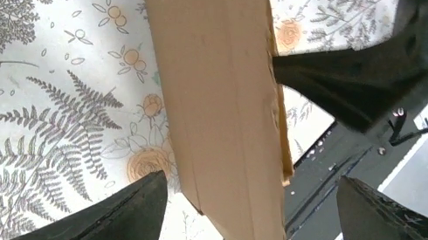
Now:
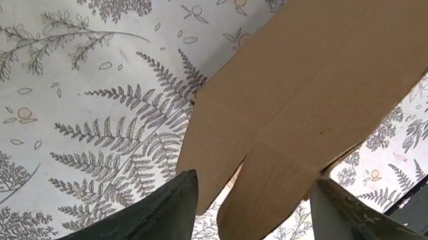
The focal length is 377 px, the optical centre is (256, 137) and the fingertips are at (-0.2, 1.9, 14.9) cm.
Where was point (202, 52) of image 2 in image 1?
[90, 71]
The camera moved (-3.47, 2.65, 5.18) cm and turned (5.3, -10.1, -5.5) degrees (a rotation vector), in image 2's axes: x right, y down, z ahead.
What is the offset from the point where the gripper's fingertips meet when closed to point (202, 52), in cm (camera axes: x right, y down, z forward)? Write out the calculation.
Match in image 1: (90, 71)
Lens distortion: small
With the camera's turn undone = (90, 71) rotated by (-5.3, 10.1, 5.5) degrees = (171, 98)
Shift in y = 98 − 52 = 46 px
Pixels from centre = 98 − 137 = -39 px
Depth = (focal length × move down − pixels from centre × move ahead) ÷ shift = (377 × 2.65 − (-39) × 5.18) ÷ 46 = (999.05 − (-202.02)) ÷ 46 = 1201.07 ÷ 46 = 26.1 cm
Right of the camera = (x − centre x) × depth ÷ focal length = (202 − 256) × 26.1 ÷ 377 = -3.7 cm
Down from the camera = (y − centre y) × depth ÷ focal length = (52 − 137) × 26.1 ÷ 377 = -5.9 cm
Offset = (right, down, depth) − fingertips = (-3.7, -5.9, 26.1) − (-0.2, 1.9, 14.9) = (-3.5, -7.8, 11.2) cm
Between the fingers? no
